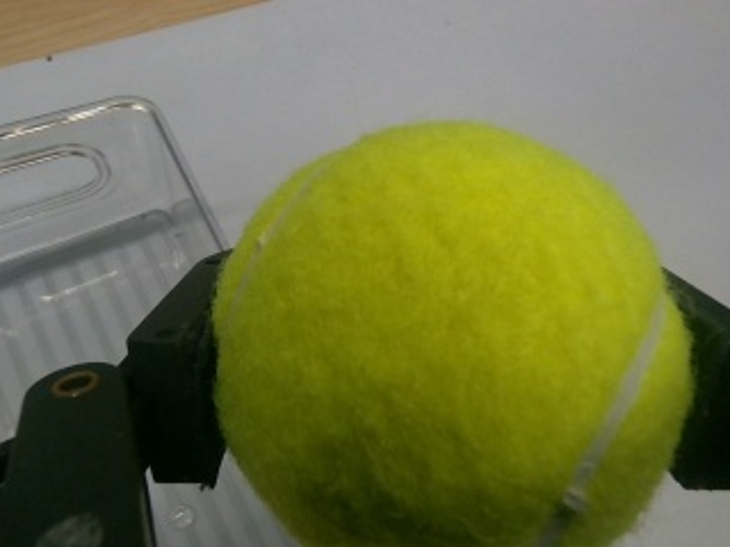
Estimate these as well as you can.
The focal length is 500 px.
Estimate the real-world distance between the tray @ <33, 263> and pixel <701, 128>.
around 412 mm
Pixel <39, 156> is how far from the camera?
around 166 mm
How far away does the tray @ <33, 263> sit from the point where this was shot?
around 213 mm
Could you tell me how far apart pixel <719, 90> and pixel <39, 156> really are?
around 432 mm
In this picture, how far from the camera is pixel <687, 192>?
around 317 mm
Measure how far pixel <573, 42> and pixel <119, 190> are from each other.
around 309 mm
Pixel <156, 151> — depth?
around 240 mm
